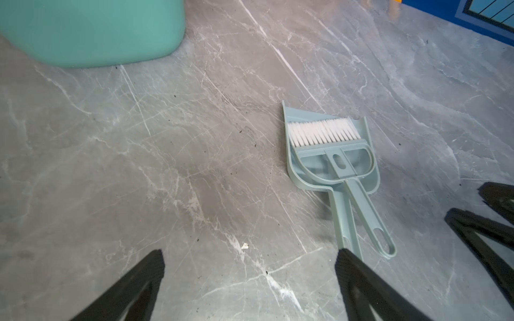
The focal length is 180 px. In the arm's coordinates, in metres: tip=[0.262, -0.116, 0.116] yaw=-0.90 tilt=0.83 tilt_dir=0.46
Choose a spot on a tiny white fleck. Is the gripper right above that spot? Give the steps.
Tiny white fleck: pixel (244, 245)
Going straight down, the gripper lands at: (227, 243)
Error right in the picture ≈ 0.019 m
Error up in the picture ≈ -0.002 m
Picture right, in the arm's axes = (cos(yaw), sin(yaw)) = (cos(-0.90), sin(-0.90)) = (0.622, -0.783)
Picture up, in the arm's axes = (-sin(yaw), cos(yaw)) = (0.783, 0.622)
Move = error right · picture right + error up · picture up = 0.019 · (0.622, -0.783) + (-0.002) · (0.783, 0.622) = (0.010, -0.016) m
Target = tip + move = (0.262, -0.116) + (0.010, -0.016) = (0.272, -0.132) m
Distance to move = √(0.010² + (-0.016)²) = 0.019 m
Lined up (within 0.02 m)? 0.019 < 0.02, so yes
